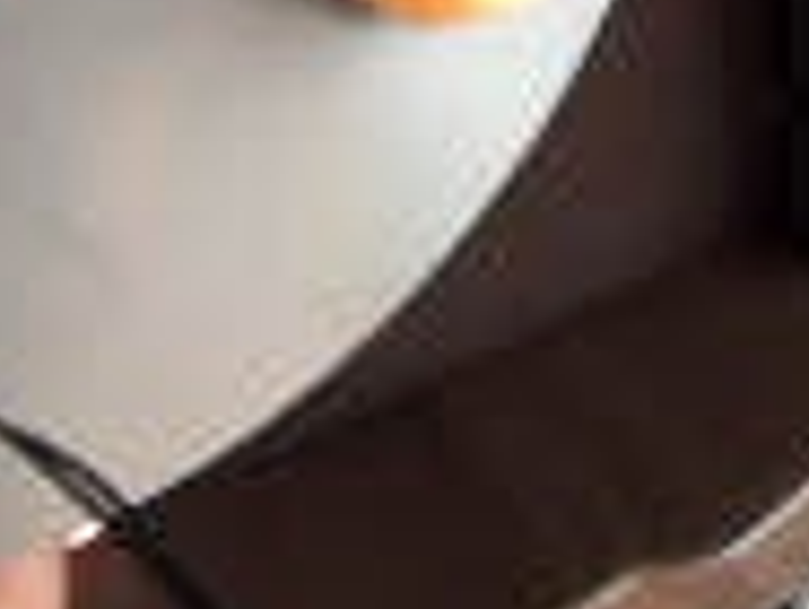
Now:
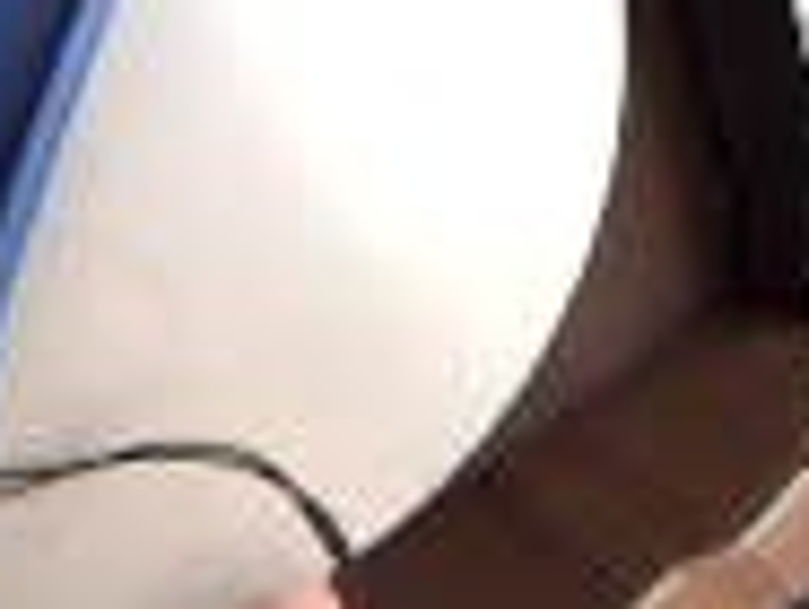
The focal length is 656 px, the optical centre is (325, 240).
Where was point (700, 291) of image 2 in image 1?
[729, 214]
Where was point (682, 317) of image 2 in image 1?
[703, 242]
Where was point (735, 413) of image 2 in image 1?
[745, 377]
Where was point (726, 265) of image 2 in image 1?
[767, 188]
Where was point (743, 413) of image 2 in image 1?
[755, 379]
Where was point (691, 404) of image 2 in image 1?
[693, 355]
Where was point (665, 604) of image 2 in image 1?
out of view
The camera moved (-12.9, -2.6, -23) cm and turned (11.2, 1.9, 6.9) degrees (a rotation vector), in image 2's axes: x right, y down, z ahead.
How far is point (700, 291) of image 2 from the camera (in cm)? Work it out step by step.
Match in image 1: (729, 214)
Lens distortion: too large to triangulate
Depth ~ 132.5 cm
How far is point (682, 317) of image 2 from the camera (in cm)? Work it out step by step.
Match in image 1: (703, 242)
Lens distortion: too large to triangulate
Depth ~ 130.6 cm
